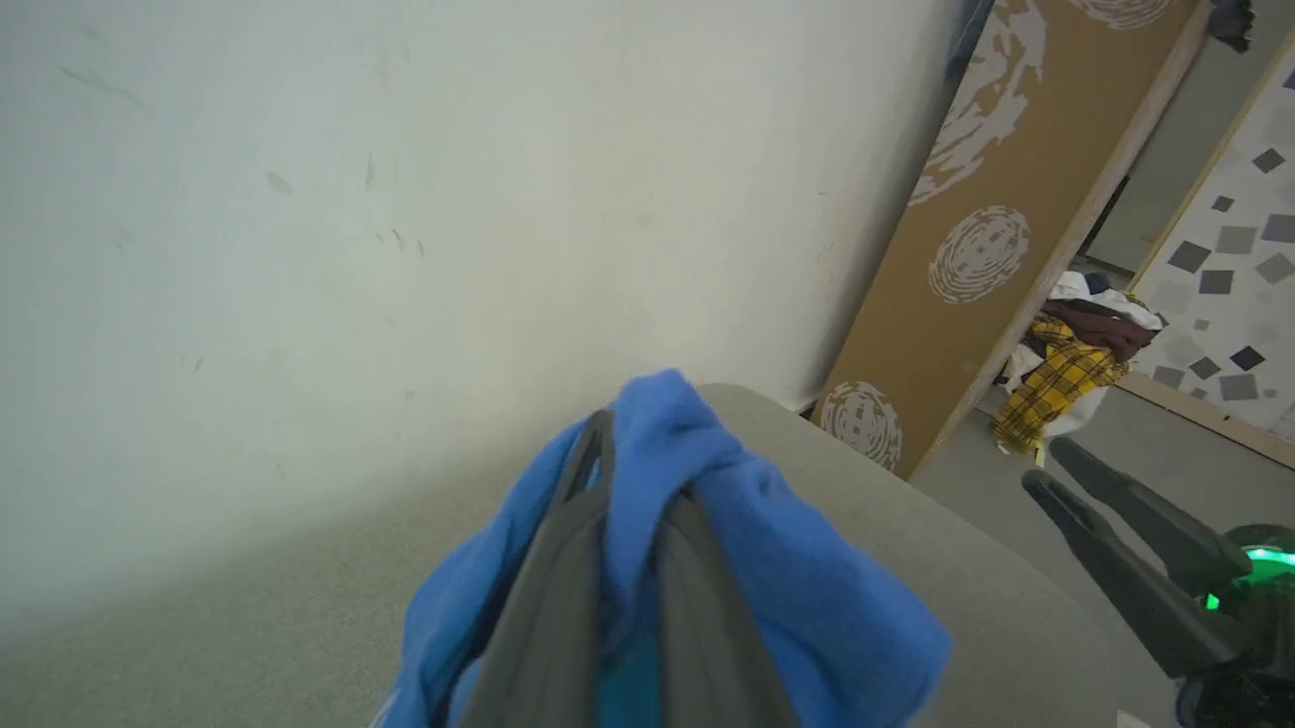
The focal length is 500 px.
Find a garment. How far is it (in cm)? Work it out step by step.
Position in the image: (1081, 367)
Opposite edges: (1018, 448), (1083, 342)
Apparent size = √((1083 - 1018)² + (448 - 342)²) = 124 px
True size ≈ 29.2 cm
Depth = focal length · true size / apparent size = 500 · 29.2 / 124 = 117.7 cm
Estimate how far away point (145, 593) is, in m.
0.42
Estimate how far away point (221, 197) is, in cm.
32.3
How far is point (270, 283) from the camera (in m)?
0.37
